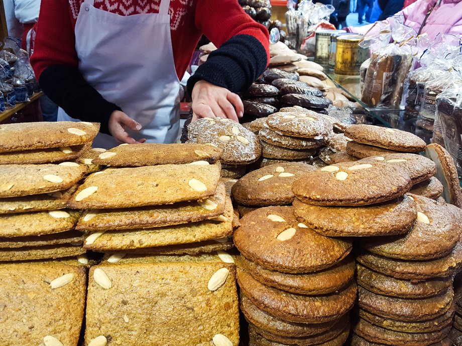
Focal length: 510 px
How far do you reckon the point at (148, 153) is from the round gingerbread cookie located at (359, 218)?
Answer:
267 millimeters
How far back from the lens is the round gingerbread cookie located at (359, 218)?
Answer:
542 millimeters
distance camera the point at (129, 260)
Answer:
586 millimeters
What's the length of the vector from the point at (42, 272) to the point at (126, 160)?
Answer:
160 millimeters
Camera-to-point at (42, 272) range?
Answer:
574 millimeters
